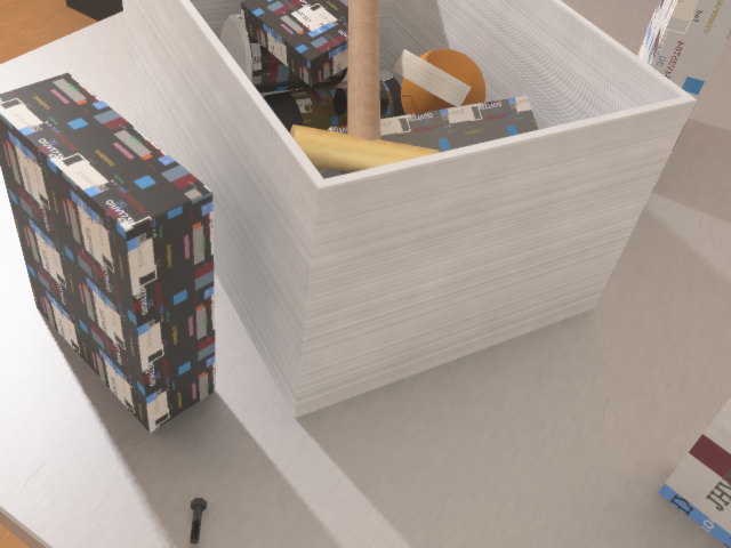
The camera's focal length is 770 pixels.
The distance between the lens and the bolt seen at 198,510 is 508 mm.
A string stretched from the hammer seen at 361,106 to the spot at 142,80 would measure 266 mm.
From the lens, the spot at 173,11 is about 582 mm away.
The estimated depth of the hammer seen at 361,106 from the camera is 572 mm.
